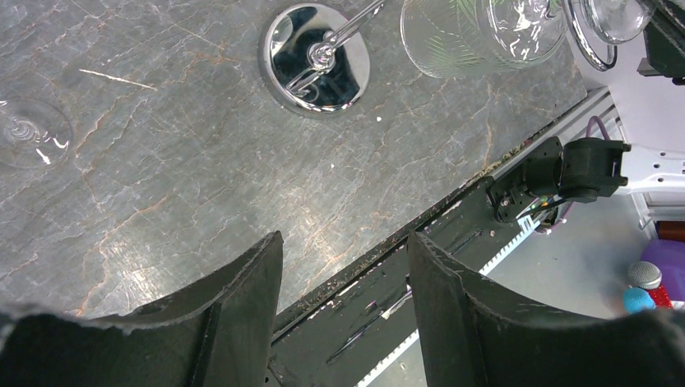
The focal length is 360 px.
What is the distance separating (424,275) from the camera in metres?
0.115

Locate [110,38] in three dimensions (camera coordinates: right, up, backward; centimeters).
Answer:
(-24.1, 16.2, -37.3)

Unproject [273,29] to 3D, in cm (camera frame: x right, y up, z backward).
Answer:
(-8.3, 19.8, -43.2)

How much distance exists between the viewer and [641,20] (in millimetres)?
156

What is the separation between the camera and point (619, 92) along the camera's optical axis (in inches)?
27.90

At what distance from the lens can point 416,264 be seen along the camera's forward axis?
0.425ft

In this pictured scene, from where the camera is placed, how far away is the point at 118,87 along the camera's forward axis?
14.71 inches

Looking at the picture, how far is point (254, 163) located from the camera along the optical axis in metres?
0.427

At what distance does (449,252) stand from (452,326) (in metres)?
0.474

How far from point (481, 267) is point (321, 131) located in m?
0.328

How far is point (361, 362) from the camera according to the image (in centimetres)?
46.6

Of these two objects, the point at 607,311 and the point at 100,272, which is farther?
the point at 607,311

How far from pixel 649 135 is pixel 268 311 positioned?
2.904ft

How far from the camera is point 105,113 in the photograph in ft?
1.210

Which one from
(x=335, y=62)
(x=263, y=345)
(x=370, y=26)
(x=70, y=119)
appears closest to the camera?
(x=263, y=345)

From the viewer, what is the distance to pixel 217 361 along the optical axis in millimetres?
74

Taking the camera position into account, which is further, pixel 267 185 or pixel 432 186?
pixel 432 186

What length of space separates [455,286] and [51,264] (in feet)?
1.327

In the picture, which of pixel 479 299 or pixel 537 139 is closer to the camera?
pixel 479 299

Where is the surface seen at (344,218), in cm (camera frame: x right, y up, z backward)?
(0.4, -3.4, -47.1)

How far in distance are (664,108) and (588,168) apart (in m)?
0.354

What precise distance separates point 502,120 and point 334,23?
0.325 metres

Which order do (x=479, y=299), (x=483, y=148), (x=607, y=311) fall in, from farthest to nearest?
(x=607, y=311) → (x=483, y=148) → (x=479, y=299)
